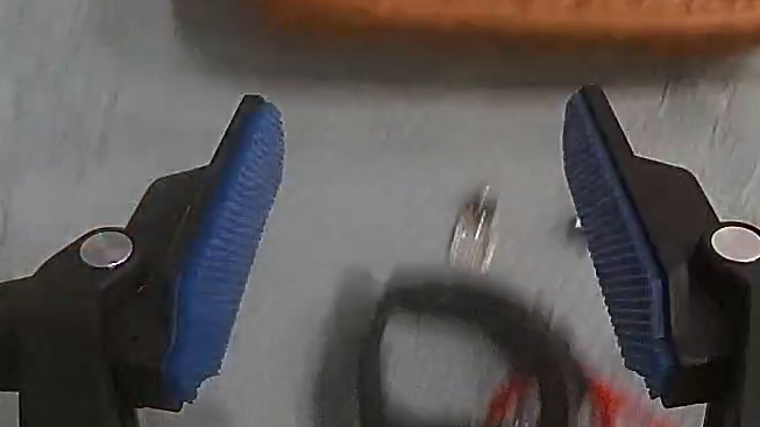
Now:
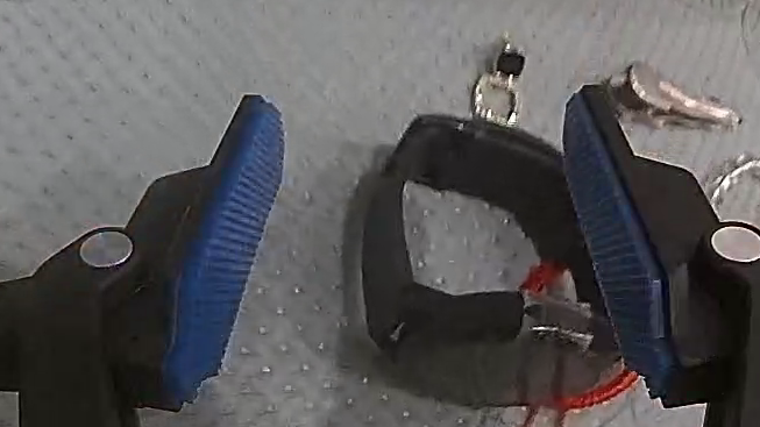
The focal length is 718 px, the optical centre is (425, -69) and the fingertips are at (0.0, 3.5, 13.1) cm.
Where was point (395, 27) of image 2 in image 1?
[381, 188]
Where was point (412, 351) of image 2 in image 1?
out of view
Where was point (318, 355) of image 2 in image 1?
out of view
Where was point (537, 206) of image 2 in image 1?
[507, 326]
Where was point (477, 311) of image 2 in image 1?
[453, 420]
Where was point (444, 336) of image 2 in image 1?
out of view
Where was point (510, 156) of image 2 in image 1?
[481, 297]
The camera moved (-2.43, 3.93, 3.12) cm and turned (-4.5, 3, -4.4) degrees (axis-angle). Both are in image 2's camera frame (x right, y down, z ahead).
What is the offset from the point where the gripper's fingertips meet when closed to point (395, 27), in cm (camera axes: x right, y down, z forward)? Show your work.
Match in image 1: (381, 188)
Lens distortion: too large to triangulate
Estimated depth ≈ 20.6 cm
Right of the camera = (x - centre x) * depth / focal length = (395 - 425) * 20.6 / 718 = -0.9 cm
Down from the camera = (y - centre y) * depth / focal length = (27 - (-69)) * 20.6 / 718 = 2.8 cm
From the fingertips = (right, down, depth) - fingertips = (-0.9, 2.8, 20.6) - (0.0, 3.5, 13.1) = (-0.9, -0.7, 7.5) cm
Between the fingers? no
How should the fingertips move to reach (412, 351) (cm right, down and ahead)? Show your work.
Match in image 1: out of view, so can't triangulate
Estimated depth ≈ 12.9 cm
Right of the camera ≈ -0.3 cm
Down from the camera ≈ 8.6 cm
From the fingertips = (right, down, depth) - fingertips = (-0.3, 8.6, 12.9) - (0.0, 3.5, 13.1) = (-0.3, 5.1, -0.2) cm
Between the fingers? no
